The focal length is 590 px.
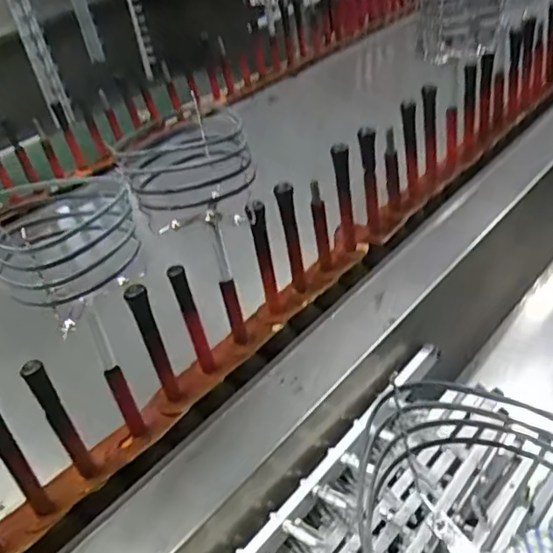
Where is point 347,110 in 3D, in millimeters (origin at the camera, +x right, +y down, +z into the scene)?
(186, -431, 1531)

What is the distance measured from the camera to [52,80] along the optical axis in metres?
2.40

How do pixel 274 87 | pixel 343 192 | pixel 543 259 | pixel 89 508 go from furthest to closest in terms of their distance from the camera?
pixel 274 87, pixel 543 259, pixel 343 192, pixel 89 508

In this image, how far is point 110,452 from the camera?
579mm

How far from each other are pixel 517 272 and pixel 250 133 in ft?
2.54

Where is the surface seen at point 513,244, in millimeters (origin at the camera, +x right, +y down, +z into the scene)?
(404, -55, 1005)

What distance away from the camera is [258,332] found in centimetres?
67.9

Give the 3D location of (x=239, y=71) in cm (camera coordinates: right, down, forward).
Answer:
(-9.1, -50.1, 143.8)

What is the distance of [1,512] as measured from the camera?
22.69 inches

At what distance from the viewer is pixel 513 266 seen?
1021mm

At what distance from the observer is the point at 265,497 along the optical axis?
0.60m

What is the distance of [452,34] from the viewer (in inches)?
32.15

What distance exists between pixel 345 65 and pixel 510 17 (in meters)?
0.70

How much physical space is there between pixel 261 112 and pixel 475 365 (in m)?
0.89

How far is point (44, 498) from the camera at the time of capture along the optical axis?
52.9cm

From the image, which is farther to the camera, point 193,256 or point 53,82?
point 53,82

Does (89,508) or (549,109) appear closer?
(89,508)

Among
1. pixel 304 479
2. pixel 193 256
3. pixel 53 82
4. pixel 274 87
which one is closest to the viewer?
pixel 304 479

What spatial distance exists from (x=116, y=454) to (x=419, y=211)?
53.8 cm

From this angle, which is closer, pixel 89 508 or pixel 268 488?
pixel 89 508

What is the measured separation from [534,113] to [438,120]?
0.907 ft

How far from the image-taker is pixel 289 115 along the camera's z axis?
1.51m

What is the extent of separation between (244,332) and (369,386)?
16.2 centimetres
